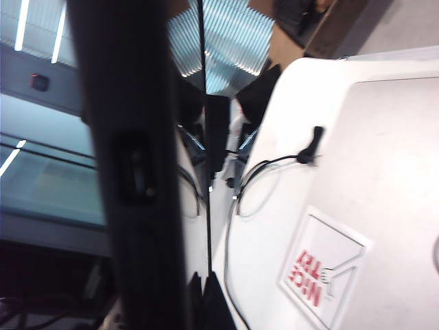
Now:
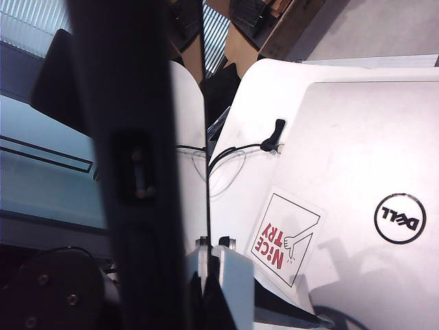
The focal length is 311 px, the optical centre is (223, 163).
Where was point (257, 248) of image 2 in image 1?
[291, 278]
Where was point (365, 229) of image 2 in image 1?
[421, 268]
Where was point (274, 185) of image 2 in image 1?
[310, 205]
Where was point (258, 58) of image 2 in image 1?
[304, 56]
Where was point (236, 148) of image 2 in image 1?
[270, 161]
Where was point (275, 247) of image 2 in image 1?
[311, 280]
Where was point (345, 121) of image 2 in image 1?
[394, 128]
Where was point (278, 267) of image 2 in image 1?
[315, 304]
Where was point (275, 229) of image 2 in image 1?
[311, 257]
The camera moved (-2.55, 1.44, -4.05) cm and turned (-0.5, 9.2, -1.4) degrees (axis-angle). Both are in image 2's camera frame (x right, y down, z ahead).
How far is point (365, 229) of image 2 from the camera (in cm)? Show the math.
Same point in image 1: (421, 268)
Lens distortion: small
With the camera's turn undone = (421, 268) rotated by (0.5, -9.2, 1.4) degrees = (354, 260)
Parallax in y = 260 - 229 = 31 px
Pixels from centre = 260 - 163 = 97 px
Depth = (focal length * move down - pixels from centre * move ahead) / parallax = (311 * 1.44 - 97 * (-4.05)) / 31 = (447.84 - (-392.85)) / 31 = 840.69 / 31 = 27.1 cm
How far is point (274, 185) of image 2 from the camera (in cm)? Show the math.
Same point in image 1: (310, 205)
Lens distortion: small
With the camera's turn undone = (310, 205) rotated by (0.5, -9.2, 1.4) degrees = (257, 202)
Parallax in x = 257 - 274 = -17 px
Pixels from centre = 257 - 223 = 34 px
Depth = (focal length * move right - pixels from centre * move ahead) / parallax = (311 * (-2.55) - 34 * (-4.05)) / (-17) = (-793.05 - (-137.7)) / (-17) = -655.35 / (-17) = 38.6 cm
